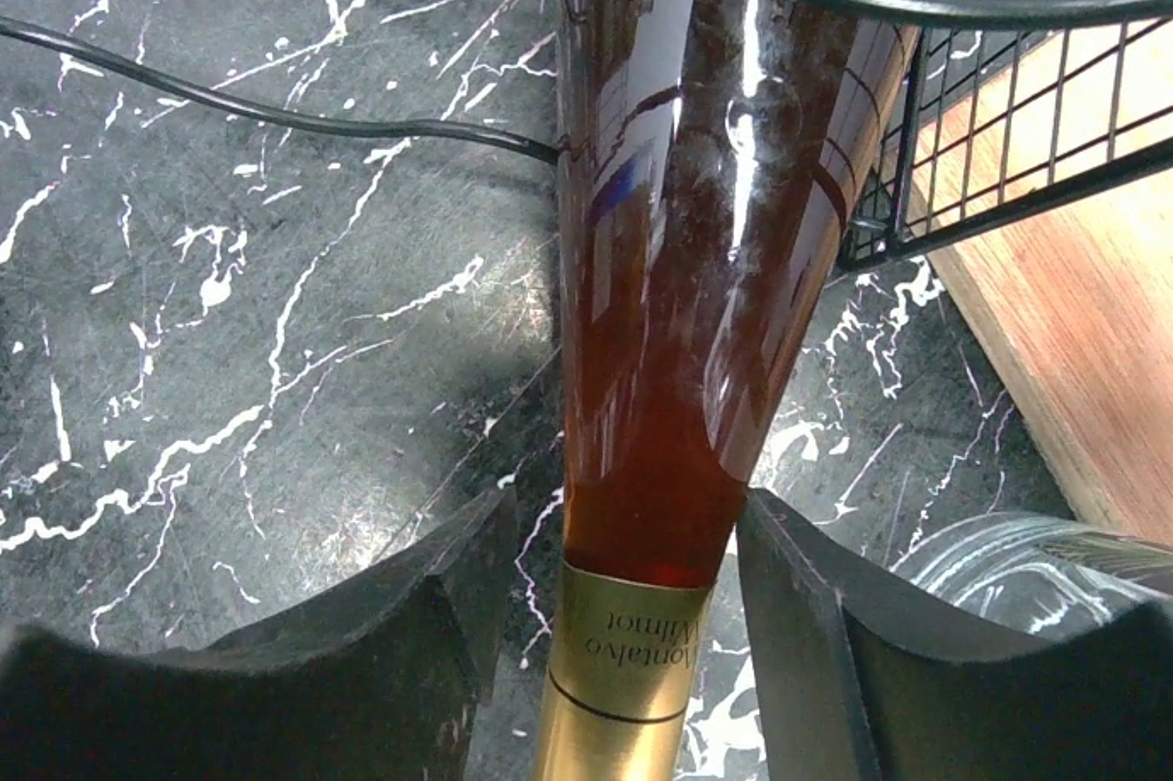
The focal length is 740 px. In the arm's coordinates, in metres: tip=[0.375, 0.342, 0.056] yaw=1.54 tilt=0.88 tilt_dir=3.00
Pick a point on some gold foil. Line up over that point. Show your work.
Gold foil: pixel (625, 625)
Spot straight below the gripper: (625, 501)
Gap right in the picture ≈ -0.002 m
Gap up in the picture ≈ -0.019 m
Picture right, in the arm's axes = (cos(yaw), sin(yaw)) = (cos(1.54), sin(1.54)) = (0.031, 1.000)
Picture up, in the arm's axes = (-sin(yaw), cos(yaw)) = (-1.000, 0.031)
Move = gap right × picture right + gap up × picture up = -0.002 × (0.031, 1.000) + (-0.019) × (-1.000, 0.031) = (0.019, -0.003) m
Target = tip + move = (0.375, 0.342) + (0.019, -0.003) = (0.394, 0.339) m
Distance to move = √(0.019² + (-0.003)²) = 0.019 m
Lined up before the move (within 0.02 m)? 0.019 < 0.02, so yes
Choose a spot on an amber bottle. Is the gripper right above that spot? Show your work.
Amber bottle: pixel (726, 85)
Spot straight below the gripper: (625, 501)
Gap right in the picture ≈ 0.012 m
Gap up in the picture ≈ 0.069 m
Picture right, in the arm's axes = (cos(yaw), sin(yaw)) = (cos(1.54), sin(1.54)) = (0.031, 1.000)
Picture up, in the arm's axes = (-sin(yaw), cos(yaw)) = (-1.000, 0.031)
Move = gap right × picture right + gap up × picture up = 0.012 × (0.031, 1.000) + 0.069 × (-1.000, 0.031) = (-0.069, 0.014) m
Target = tip + move = (0.375, 0.342) + (-0.069, 0.014) = (0.306, 0.356) m
Distance to move = √((-0.069)² + 0.014²) = 0.070 m
Lined up (within 0.02 m)? 0.070 ≥ 0.02, so no
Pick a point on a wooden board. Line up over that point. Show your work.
Wooden board: pixel (1156, 302)
Spot straight below the gripper: (625, 501)
Gap right in the picture ≈ 0.143 m
Gap up in the picture ≈ 0.045 m
Picture right, in the arm's axes = (cos(yaw), sin(yaw)) = (cos(1.54), sin(1.54)) = (0.031, 1.000)
Picture up, in the arm's axes = (-sin(yaw), cos(yaw)) = (-1.000, 0.031)
Move = gap right × picture right + gap up × picture up = 0.143 × (0.031, 1.000) + 0.045 × (-1.000, 0.031) = (-0.041, 0.144) m
Target = tip + move = (0.375, 0.342) + (-0.041, 0.144) = (0.334, 0.486) m
Distance to move = √((-0.041)² + 0.144²) = 0.150 m
Lined up before the move (within 0.02 m)? 0.150 ≥ 0.02, so no
